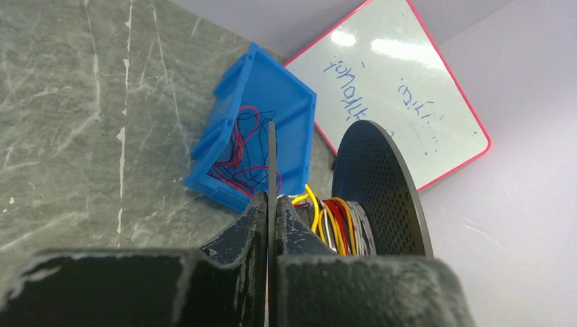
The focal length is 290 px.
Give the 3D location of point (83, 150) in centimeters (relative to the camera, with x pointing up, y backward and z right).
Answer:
(1.9, -35.7, -25.1)

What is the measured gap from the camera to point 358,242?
0.176 metres

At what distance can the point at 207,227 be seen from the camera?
435mm

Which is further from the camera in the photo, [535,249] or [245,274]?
[535,249]

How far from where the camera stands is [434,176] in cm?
68.0

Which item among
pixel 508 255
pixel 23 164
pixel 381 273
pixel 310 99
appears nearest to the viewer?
pixel 381 273

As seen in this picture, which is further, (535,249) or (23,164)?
(535,249)

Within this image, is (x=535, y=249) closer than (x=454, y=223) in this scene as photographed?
Yes

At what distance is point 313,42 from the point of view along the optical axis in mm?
627

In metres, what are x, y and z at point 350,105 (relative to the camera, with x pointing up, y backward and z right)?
(0.134, -0.655, 0.139)

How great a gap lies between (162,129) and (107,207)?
0.138m

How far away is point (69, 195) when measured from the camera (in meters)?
0.332

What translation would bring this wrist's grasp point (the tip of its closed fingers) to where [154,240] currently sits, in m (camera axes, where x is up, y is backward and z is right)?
(-0.079, -0.229, -0.166)

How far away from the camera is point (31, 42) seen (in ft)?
1.174

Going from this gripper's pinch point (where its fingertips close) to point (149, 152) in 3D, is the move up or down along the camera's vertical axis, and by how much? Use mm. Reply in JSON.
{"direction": "up", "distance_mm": 35}

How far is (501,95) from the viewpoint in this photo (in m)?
0.645

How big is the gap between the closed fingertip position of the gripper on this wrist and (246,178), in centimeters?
36.3

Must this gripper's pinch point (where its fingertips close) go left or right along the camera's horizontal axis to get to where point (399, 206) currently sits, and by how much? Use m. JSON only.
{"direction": "right", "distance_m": 0.062}

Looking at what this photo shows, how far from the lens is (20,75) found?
33.9 cm

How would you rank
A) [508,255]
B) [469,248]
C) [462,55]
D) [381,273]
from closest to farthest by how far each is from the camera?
[381,273], [508,255], [469,248], [462,55]

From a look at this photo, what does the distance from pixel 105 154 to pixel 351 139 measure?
0.320 metres

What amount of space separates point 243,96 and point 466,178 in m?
0.538

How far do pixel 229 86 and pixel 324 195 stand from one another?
30.8 cm

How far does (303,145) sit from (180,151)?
0.633ft

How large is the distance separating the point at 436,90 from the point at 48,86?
2.209ft

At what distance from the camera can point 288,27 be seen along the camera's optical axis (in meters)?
0.643

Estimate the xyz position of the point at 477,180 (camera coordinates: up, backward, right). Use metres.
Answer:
(-0.035, -0.660, 0.431)
